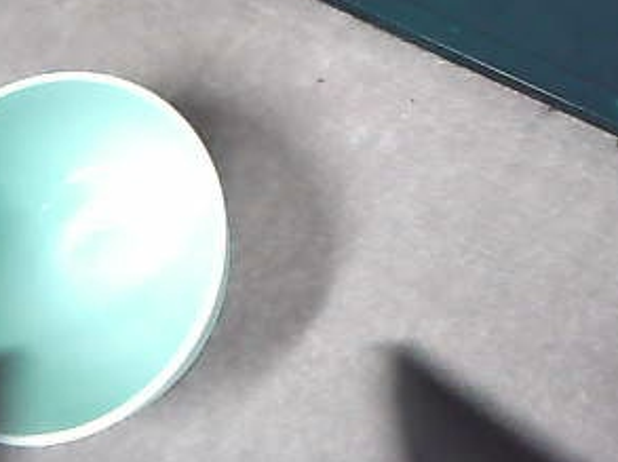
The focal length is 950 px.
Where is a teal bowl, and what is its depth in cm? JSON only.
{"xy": [53, 239], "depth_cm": 36.3}
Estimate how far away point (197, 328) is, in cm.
30.2
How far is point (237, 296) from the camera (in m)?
0.336
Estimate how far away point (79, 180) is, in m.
0.367
